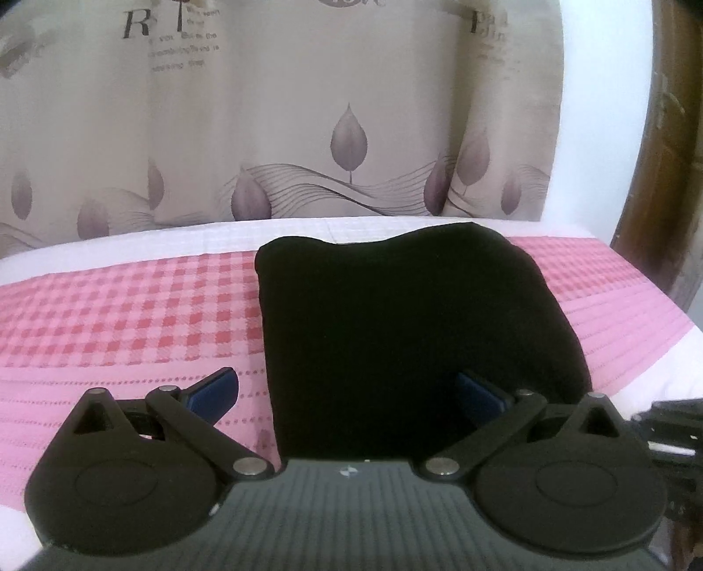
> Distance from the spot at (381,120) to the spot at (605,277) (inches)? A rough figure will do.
Roughly 16 inches in a straight line.
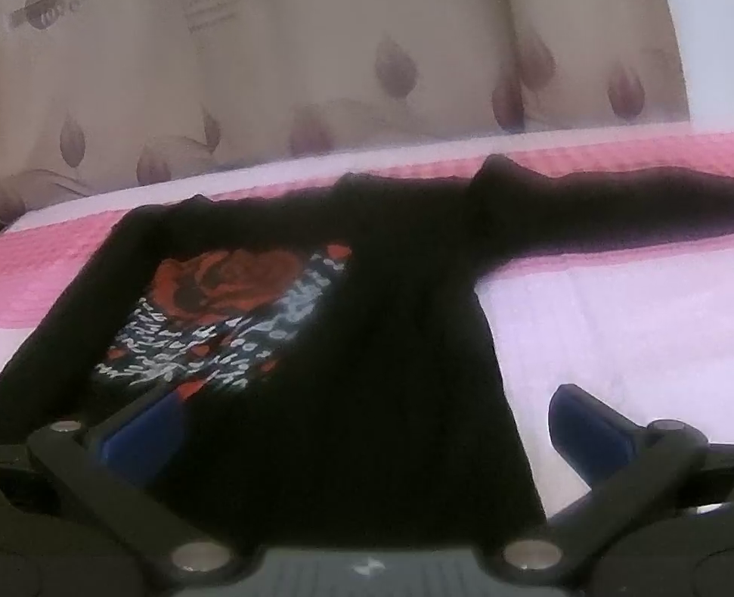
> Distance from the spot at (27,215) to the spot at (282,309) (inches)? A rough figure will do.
Roughly 25 inches in a straight line.
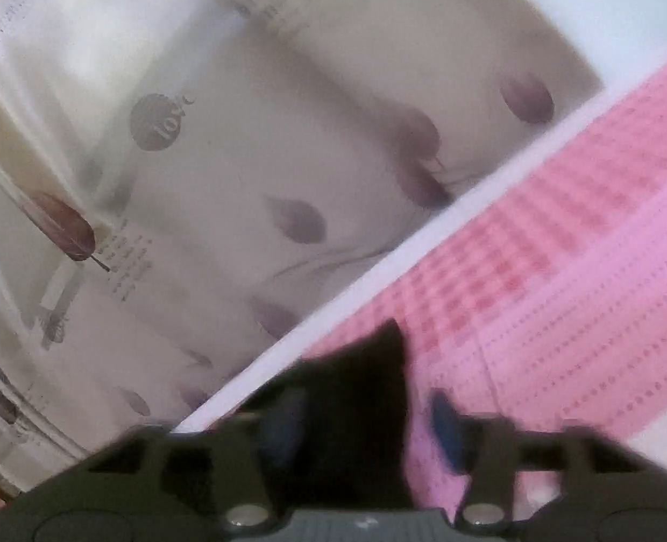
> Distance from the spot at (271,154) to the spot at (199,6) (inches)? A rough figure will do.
Roughly 8 inches in a straight line.
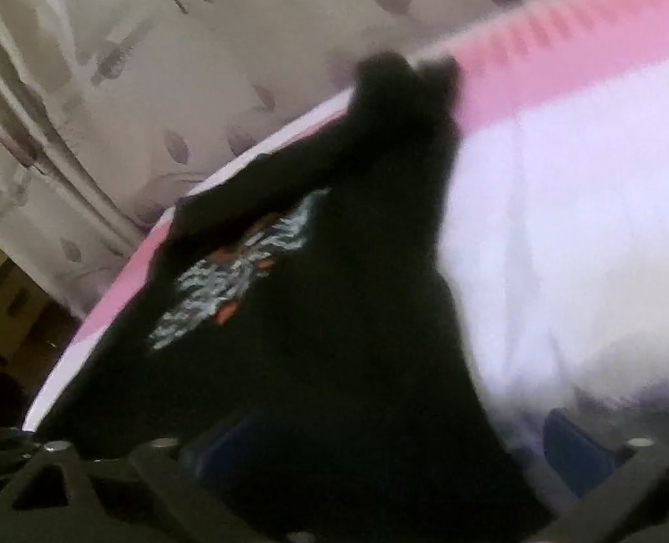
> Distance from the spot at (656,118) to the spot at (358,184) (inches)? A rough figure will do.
Roughly 9 inches in a straight line.
